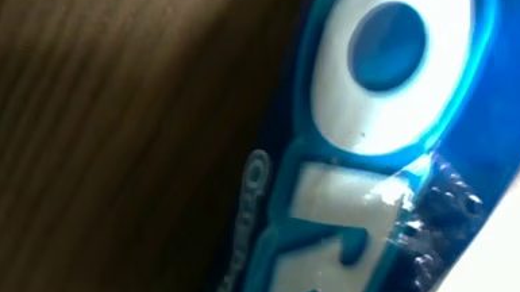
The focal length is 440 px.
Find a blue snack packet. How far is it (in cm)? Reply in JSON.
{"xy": [449, 43], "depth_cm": 5.1}
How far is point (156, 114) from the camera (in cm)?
9.6
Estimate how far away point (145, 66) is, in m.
0.094
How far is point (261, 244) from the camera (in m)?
0.061
